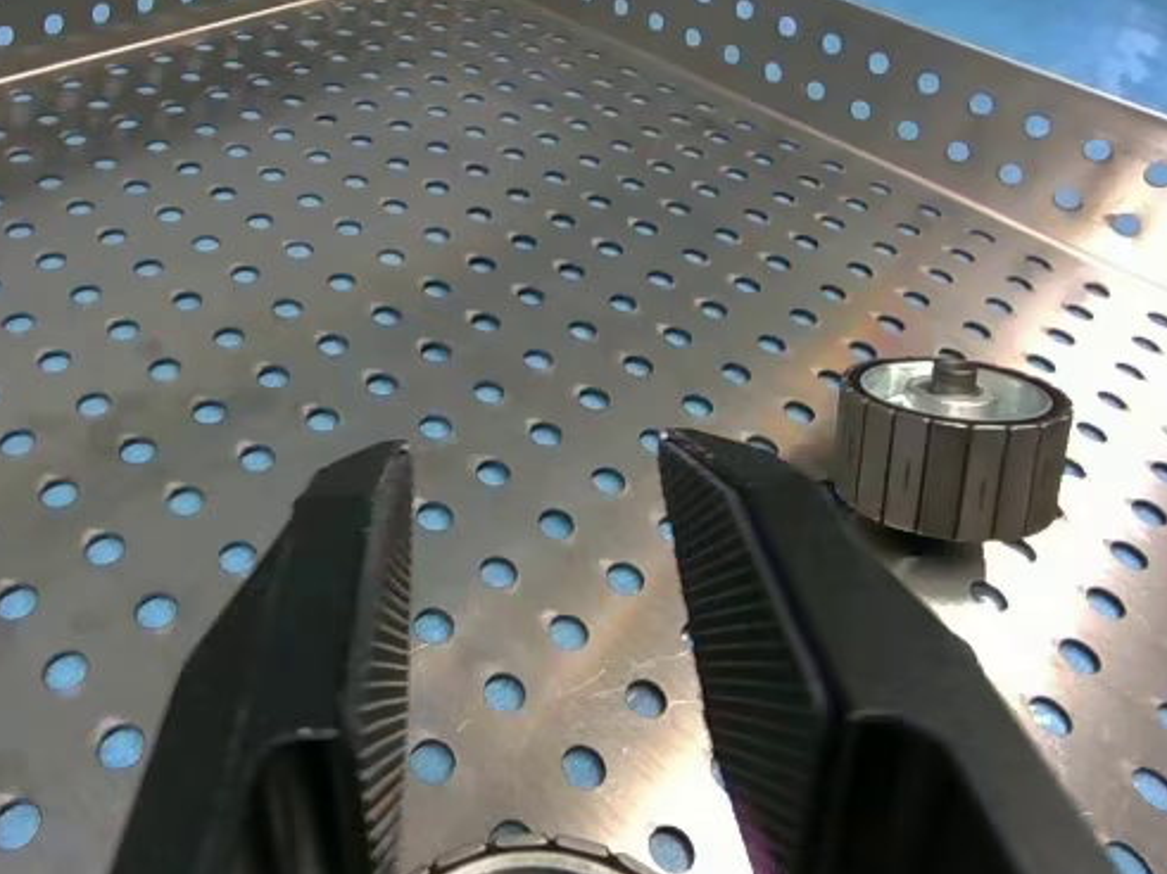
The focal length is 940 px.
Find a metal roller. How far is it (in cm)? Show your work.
Pixel: (951, 442)
Edge pixels: (944, 540), (959, 360)
Size in pixels = sqrt((959 - 944)**2 + (540 - 360)**2) = 181 px
True size ~ 3.4 cm
Distance from the camera = focal length * true size / size in pixels = 940 * 3.4 / 181 = 17.7 cm
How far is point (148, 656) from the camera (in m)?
0.154
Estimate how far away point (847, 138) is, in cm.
30.7
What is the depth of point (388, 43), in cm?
33.4
